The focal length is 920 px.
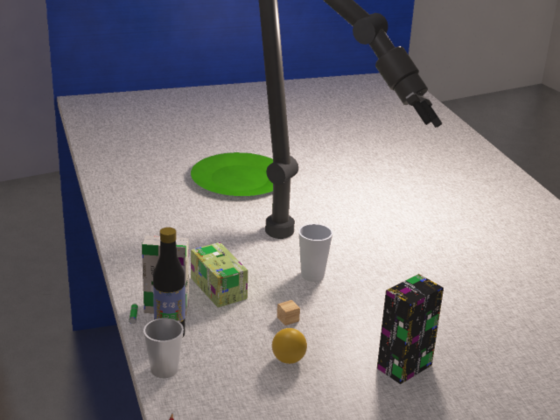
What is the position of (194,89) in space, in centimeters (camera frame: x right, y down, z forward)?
(-27.5, -38.8, 294.9)

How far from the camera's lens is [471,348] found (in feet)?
5.894

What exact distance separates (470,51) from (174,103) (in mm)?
2927

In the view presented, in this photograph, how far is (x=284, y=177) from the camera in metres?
2.055

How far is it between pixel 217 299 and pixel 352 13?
644 mm

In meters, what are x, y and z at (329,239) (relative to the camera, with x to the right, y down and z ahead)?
(0.105, 0.062, 1.937)

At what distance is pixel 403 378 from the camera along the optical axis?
168.9cm

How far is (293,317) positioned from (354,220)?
467 mm

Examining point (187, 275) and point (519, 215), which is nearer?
point (187, 275)

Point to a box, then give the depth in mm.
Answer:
[409, 327], 1633 mm

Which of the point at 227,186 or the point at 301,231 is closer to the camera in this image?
the point at 301,231

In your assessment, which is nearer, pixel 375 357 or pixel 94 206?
pixel 375 357

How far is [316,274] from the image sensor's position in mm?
1973

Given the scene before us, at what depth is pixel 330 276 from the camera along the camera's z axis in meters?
2.007

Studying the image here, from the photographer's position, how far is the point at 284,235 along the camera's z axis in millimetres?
2133

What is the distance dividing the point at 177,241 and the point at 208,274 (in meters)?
0.129

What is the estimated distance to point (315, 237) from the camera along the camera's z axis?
199.5cm

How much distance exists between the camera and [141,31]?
2.833 metres

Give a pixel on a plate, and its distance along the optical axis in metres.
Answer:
(234,174), 2.415 metres
